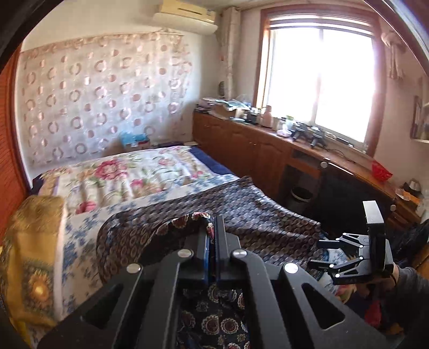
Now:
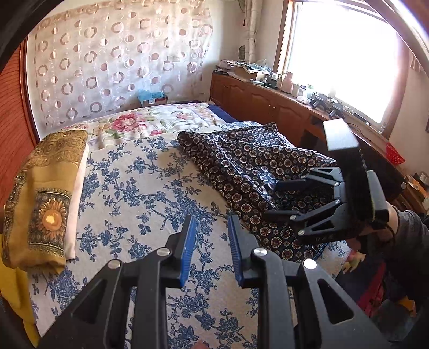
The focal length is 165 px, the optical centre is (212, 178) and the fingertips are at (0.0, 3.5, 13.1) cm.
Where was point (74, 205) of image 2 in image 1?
[57, 275]
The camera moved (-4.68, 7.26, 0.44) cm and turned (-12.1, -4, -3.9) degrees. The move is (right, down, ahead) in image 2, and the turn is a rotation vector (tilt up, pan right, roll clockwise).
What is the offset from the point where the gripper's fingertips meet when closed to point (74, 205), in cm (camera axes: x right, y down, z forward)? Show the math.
Same point in image 1: (57, 275)
Lens distortion: too large to triangulate
Estimated depth ≈ 19.8 cm
Right of the camera ≈ -22.9 cm
Down from the camera ≈ 4.4 cm
From the fingertips = (right, down, depth) - fingertips = (-22.9, 4.4, 19.8) - (0.0, 3.5, 13.1) = (-22.9, 0.9, 6.7) cm
Between the fingers? no
